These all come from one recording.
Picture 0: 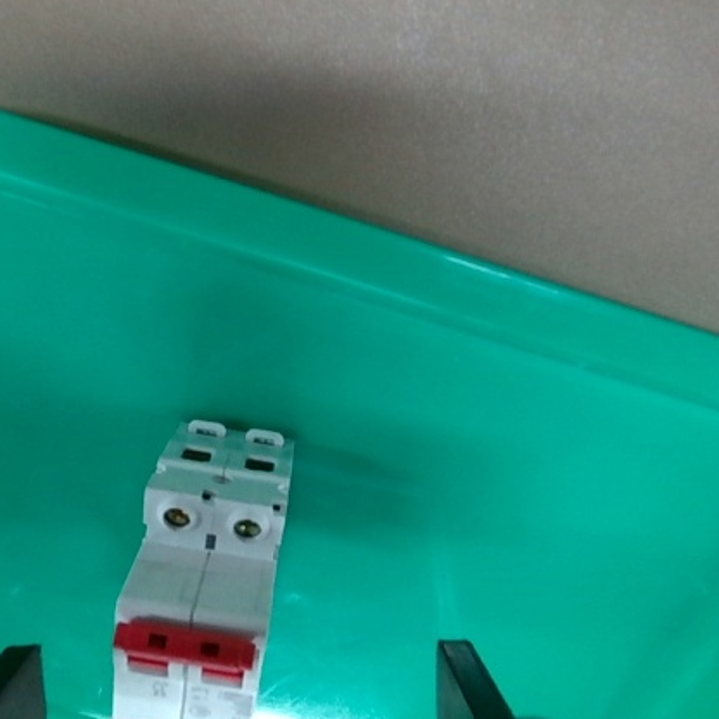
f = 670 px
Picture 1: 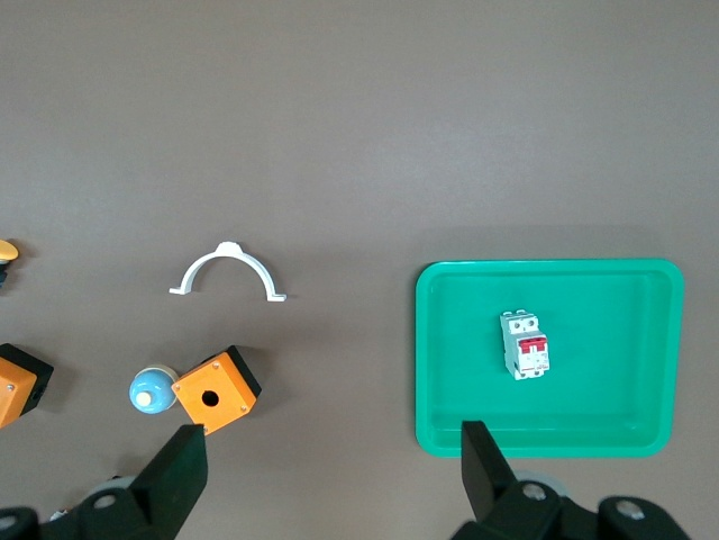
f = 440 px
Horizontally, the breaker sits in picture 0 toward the left.
